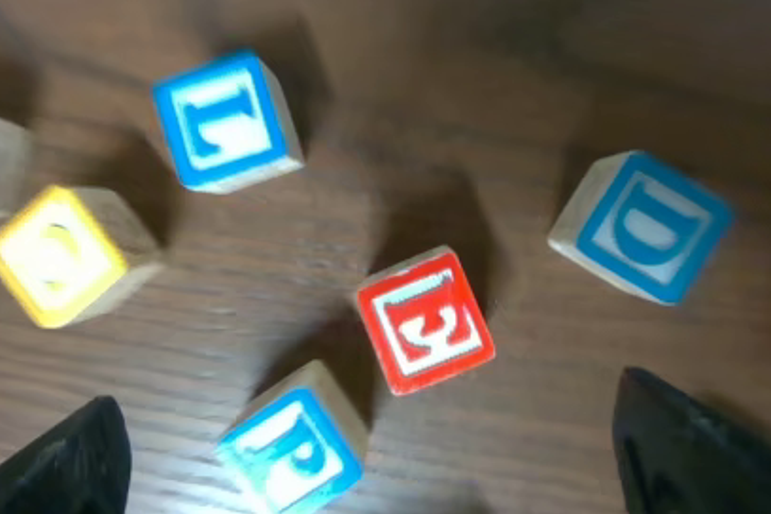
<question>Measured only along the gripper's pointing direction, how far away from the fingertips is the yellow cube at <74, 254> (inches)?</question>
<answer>3.0 in</answer>
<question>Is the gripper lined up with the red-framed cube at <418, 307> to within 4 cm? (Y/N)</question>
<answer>Y</answer>
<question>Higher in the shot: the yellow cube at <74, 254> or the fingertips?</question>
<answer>the yellow cube at <74, 254></answer>
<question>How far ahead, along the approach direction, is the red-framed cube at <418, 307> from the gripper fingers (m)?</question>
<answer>0.064 m</answer>
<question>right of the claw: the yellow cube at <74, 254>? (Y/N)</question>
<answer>N</answer>
